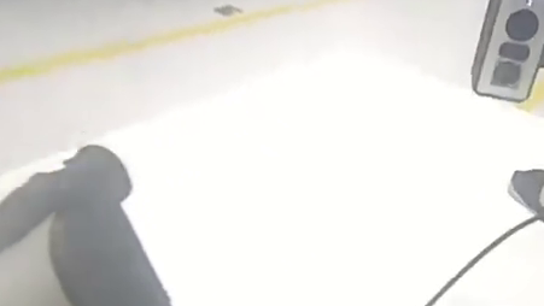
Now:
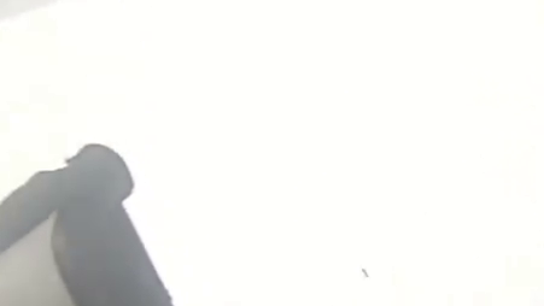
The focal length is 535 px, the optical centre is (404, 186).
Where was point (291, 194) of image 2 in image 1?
[238, 292]
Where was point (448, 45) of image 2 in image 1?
[389, 159]
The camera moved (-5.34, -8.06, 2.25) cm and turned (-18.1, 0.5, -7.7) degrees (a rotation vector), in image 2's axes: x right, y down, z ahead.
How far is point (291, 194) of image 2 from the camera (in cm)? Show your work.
Same point in image 1: (238, 292)
Lens distortion: small
Corrected for the turn = (238, 292) rotated by (18.1, -0.5, 7.7) degrees = (232, 98)
Parallax in y = 98 - 194 = -96 px
Pixels from centre = 98 - 186 = -88 px
Depth = (focal length * move down - pixels from centre * move ahead) / parallax = (535 * (-8.06) - (-88) * 2.25) / (-96) = (-4312.1 - (-198)) / (-96) = -4114.1 / (-96) = 42.9 cm
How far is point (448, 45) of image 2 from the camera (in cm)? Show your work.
Same point in image 1: (389, 159)
Lens distortion: small
Corrected for the turn = (389, 159) rotated by (18.1, -0.5, 7.7) degrees = (399, -21)
Parallax in y = -21 - 45 = -66 px
Pixels from centre = -21 - 186 = -207 px
Depth = (focal length * move down - pixels from centre * move ahead) / parallax = (535 * (-8.06) - (-207) * 2.25) / (-66) = (-4312.1 - (-465.75)) / (-66) = -3846.35 / (-66) = 58.3 cm
